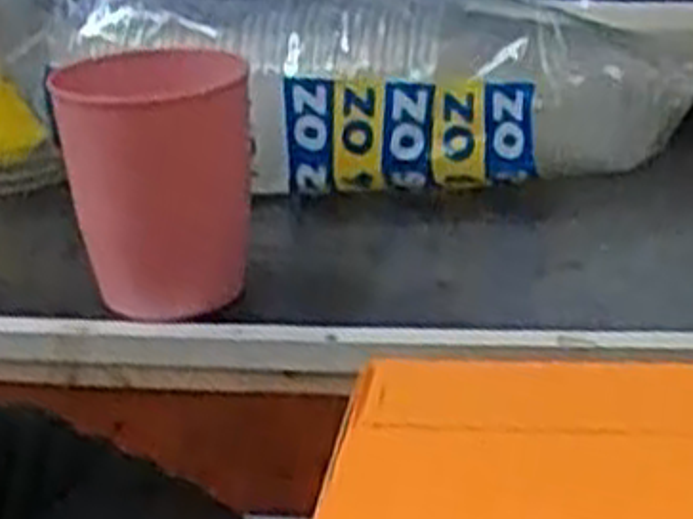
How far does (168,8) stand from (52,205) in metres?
0.109

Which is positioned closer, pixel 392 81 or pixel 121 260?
pixel 121 260

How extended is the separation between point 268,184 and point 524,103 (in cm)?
12.8

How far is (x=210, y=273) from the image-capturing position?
55.3 cm

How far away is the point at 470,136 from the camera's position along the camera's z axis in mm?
638

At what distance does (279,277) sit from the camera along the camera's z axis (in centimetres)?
60.3

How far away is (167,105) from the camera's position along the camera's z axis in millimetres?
521

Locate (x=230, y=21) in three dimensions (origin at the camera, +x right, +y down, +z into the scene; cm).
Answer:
(-5.5, -11.2, 67.8)

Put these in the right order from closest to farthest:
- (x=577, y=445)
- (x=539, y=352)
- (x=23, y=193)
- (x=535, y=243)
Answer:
(x=577, y=445)
(x=539, y=352)
(x=535, y=243)
(x=23, y=193)

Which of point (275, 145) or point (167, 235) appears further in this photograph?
point (275, 145)

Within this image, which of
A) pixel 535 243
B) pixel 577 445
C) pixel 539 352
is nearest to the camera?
pixel 577 445

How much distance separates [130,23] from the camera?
0.664 meters

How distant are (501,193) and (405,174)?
0.045 m

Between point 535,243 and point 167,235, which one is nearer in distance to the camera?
point 167,235

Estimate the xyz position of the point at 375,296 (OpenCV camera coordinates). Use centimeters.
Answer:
(1.2, 1.5, 58.9)

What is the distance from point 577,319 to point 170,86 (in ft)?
0.579

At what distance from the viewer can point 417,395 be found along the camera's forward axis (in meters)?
0.490

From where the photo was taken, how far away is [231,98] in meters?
0.542

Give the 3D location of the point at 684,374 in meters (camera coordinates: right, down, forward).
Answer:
(0.117, 0.040, 0.492)

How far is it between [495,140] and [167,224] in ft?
0.557

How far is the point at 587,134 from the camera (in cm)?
64.8

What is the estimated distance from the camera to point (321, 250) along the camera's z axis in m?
0.631

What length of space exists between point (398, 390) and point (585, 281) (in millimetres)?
124
